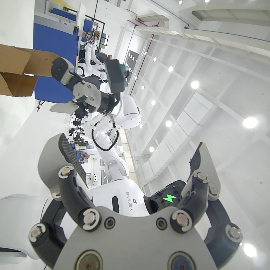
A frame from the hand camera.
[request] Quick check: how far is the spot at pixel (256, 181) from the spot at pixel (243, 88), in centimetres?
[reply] About 269.5 cm, straight-line.
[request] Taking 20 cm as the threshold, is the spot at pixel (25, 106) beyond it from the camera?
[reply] Yep.
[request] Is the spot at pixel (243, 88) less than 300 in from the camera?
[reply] Yep.
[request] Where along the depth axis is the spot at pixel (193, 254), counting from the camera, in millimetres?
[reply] The camera is 47 mm from the spot at pixel (193, 254).
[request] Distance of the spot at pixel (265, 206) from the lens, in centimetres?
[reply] It's roughly 276.5 cm from the lens.
